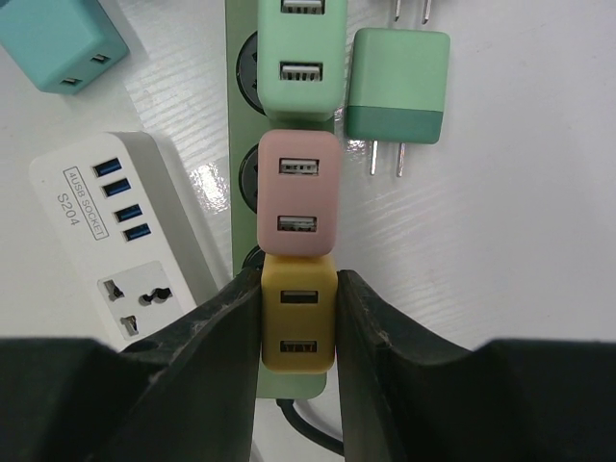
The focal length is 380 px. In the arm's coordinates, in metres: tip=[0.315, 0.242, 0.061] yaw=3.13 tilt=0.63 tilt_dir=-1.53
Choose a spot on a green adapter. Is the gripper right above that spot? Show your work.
Green adapter: at (302, 33)
Spot straight below the gripper: (298, 275)
Gap right in the image ≈ 0.002 m
Gap up in the image ≈ 0.082 m
Image right, in the arm's axes = (cos(yaw), sin(yaw)) = (cos(3.13), sin(3.13)) = (-1.000, 0.012)
Image up, in the arm's axes = (-sin(yaw), cos(yaw)) = (-0.012, -1.000)
Move = gap right × image right + gap up × image up = 0.002 × (-1.000, 0.012) + 0.082 × (-0.012, -1.000) = (-0.003, -0.082) m
New position = tip + move = (0.315, 0.242) + (-0.003, -0.082) = (0.312, 0.160) m
Length of the move = √((-0.003)² + (-0.082)²) = 0.082 m
Lined up (within 0.02 m)? 0.082 ≥ 0.02, so no
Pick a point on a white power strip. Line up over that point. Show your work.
White power strip: at (108, 192)
Spot straight below the gripper: (298, 275)
Gap right in the image ≈ -0.087 m
Gap up in the image ≈ 0.028 m
Image right, in the arm's axes = (cos(yaw), sin(yaw)) = (cos(3.13), sin(3.13)) = (-1.000, 0.012)
Image up, in the arm's axes = (-sin(yaw), cos(yaw)) = (-0.012, -1.000)
Move = gap right × image right + gap up × image up = -0.087 × (-1.000, 0.012) + 0.028 × (-0.012, -1.000) = (0.087, -0.029) m
New position = tip + move = (0.315, 0.242) + (0.087, -0.029) = (0.402, 0.213) m
Length of the move = √(0.087² + (-0.029)²) = 0.092 m
Lined up to begin with (within 0.02 m)? 0.092 ≥ 0.02, so no
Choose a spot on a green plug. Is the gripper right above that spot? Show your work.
Green plug: at (398, 72)
Spot straight below the gripper: (298, 275)
Gap right in the image ≈ 0.039 m
Gap up in the image ≈ 0.079 m
Image right, in the arm's axes = (cos(yaw), sin(yaw)) = (cos(3.13), sin(3.13)) = (-1.000, 0.012)
Image up, in the arm's axes = (-sin(yaw), cos(yaw)) = (-0.012, -1.000)
Move = gap right × image right + gap up × image up = 0.039 × (-1.000, 0.012) + 0.079 × (-0.012, -1.000) = (-0.040, -0.079) m
New position = tip + move = (0.315, 0.242) + (-0.040, -0.079) = (0.275, 0.163) m
Length of the move = √((-0.040)² + (-0.079)²) = 0.089 m
Lined up (within 0.02 m)? 0.089 ≥ 0.02, so no
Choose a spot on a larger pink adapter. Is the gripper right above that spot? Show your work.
Larger pink adapter: at (300, 161)
Spot straight below the gripper: (298, 275)
Gap right in the image ≈ 0.001 m
Gap up in the image ≈ 0.046 m
Image right, in the arm's axes = (cos(yaw), sin(yaw)) = (cos(3.13), sin(3.13)) = (-1.000, 0.012)
Image up, in the arm's axes = (-sin(yaw), cos(yaw)) = (-0.012, -1.000)
Move = gap right × image right + gap up × image up = 0.001 × (-1.000, 0.012) + 0.046 × (-0.012, -1.000) = (-0.002, -0.046) m
New position = tip + move = (0.315, 0.242) + (-0.002, -0.046) = (0.313, 0.196) m
Length of the move = √((-0.002)² + (-0.046)²) = 0.046 m
Lined up (within 0.02 m)? 0.046 ≥ 0.02, so no
